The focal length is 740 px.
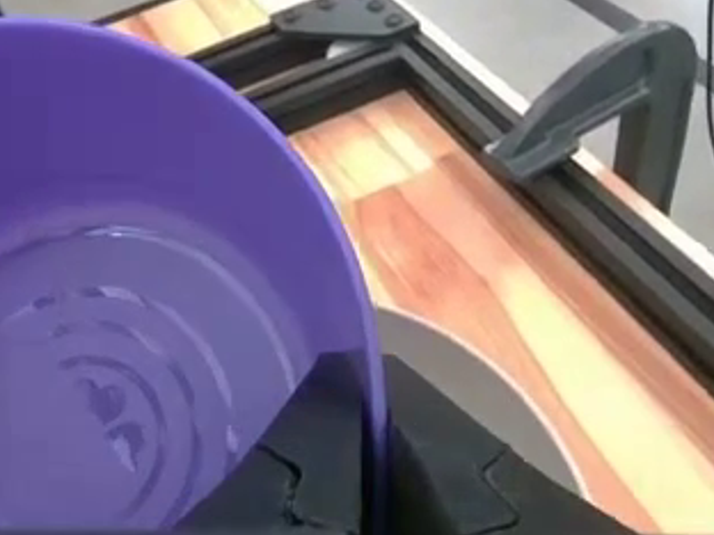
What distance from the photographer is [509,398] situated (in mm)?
189

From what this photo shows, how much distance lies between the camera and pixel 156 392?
0.133m

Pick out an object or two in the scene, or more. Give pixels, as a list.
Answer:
- grey bowl (490, 410)

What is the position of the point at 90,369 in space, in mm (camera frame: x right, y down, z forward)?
(-49, 19, 134)

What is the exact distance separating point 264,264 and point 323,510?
0.230 ft

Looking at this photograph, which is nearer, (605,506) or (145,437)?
(145,437)

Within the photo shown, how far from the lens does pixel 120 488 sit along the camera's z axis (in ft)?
0.433

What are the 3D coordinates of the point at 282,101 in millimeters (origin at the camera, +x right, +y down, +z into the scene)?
(-36, -79, 354)

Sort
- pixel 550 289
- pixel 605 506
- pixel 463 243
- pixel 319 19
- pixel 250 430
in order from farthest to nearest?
pixel 319 19 → pixel 463 243 → pixel 550 289 → pixel 605 506 → pixel 250 430

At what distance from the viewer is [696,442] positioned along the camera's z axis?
0.763 feet

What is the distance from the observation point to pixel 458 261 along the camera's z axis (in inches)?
11.60

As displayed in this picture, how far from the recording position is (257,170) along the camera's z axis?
0.112 m

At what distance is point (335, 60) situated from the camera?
0.368m

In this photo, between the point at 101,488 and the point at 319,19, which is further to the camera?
the point at 319,19

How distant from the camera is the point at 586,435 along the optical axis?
0.783ft

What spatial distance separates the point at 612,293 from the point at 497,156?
0.067 m

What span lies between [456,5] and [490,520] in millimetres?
2176

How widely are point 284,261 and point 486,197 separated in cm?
20.6
